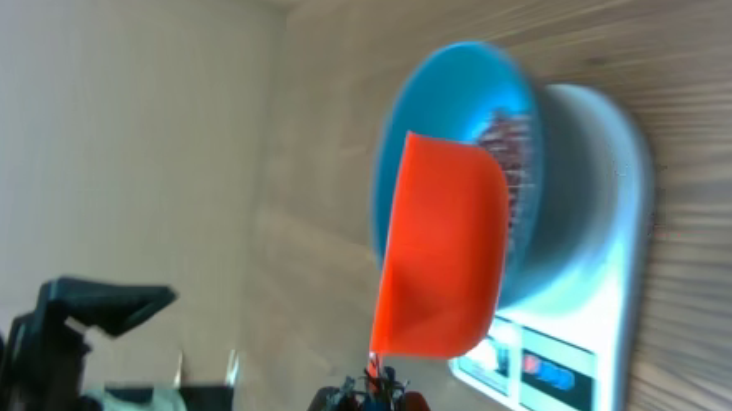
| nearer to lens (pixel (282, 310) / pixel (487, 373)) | pixel (487, 373) |
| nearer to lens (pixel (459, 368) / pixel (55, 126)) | pixel (459, 368) |
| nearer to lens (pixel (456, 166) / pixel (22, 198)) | pixel (456, 166) |
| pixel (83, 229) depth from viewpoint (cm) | 92.3 |
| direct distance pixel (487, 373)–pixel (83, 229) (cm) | 78.4 |
